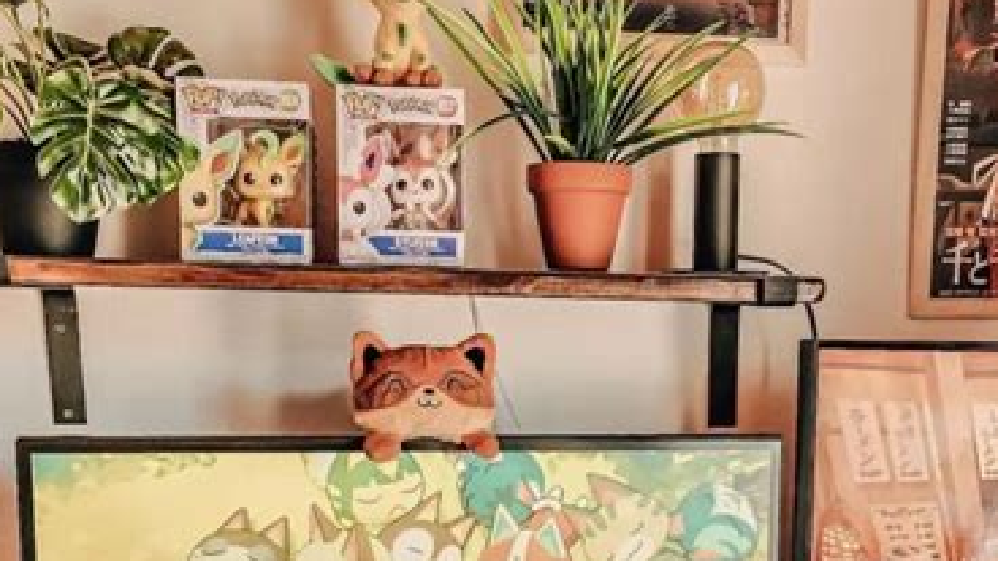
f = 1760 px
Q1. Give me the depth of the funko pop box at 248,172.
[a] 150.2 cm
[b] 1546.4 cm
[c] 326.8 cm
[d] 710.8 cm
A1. [a]

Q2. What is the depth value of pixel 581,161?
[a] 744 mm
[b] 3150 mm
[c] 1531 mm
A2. [c]

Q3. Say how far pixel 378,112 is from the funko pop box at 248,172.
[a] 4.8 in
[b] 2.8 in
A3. [a]

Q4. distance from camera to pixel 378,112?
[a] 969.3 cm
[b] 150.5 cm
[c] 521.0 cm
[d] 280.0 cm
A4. [b]

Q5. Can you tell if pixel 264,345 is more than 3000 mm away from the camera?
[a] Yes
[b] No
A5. [b]

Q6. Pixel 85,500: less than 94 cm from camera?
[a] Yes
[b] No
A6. [b]

